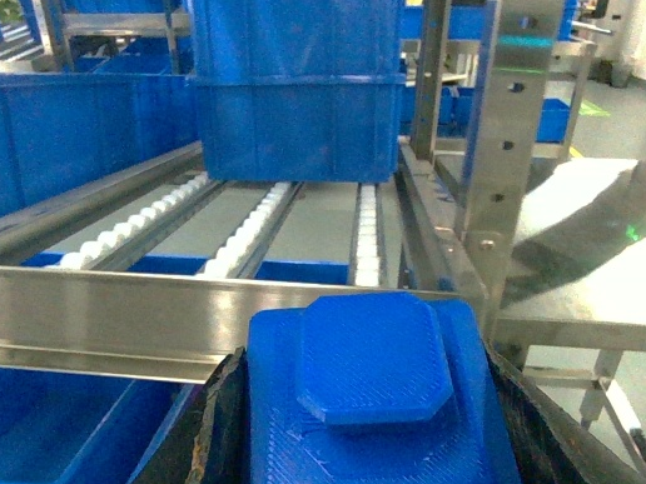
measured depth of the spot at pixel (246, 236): 0.59m
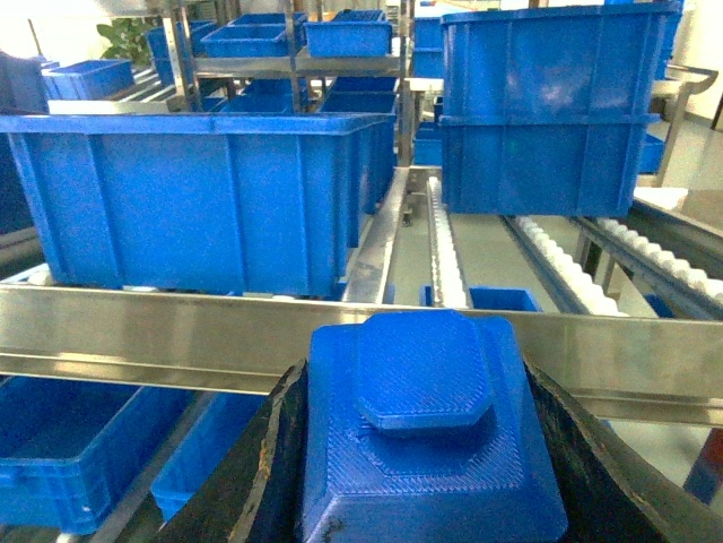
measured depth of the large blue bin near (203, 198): 0.43m
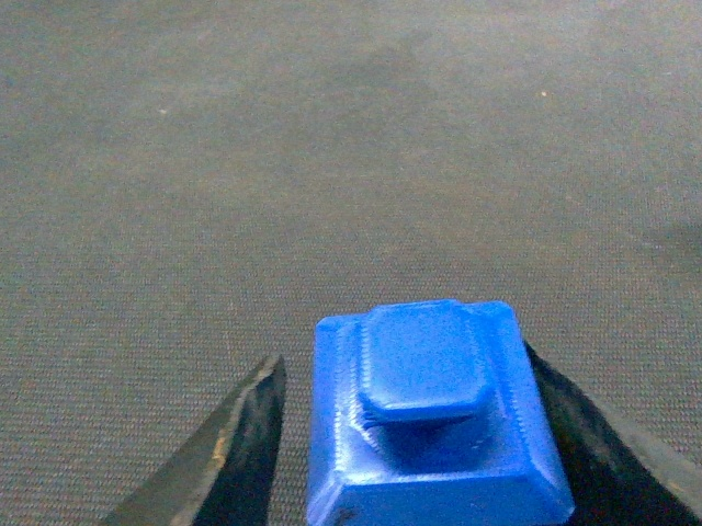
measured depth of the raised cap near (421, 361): 0.07m
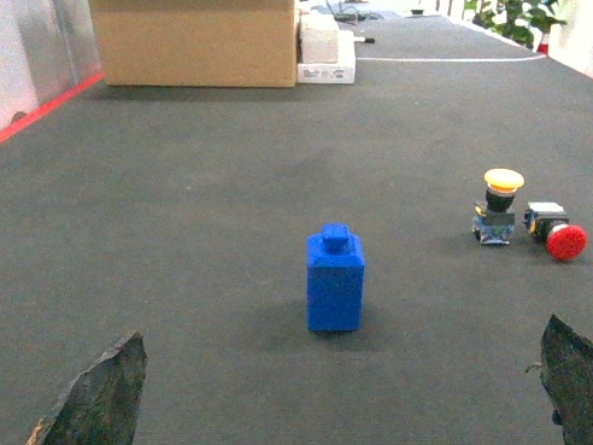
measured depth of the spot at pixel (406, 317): 0.43m
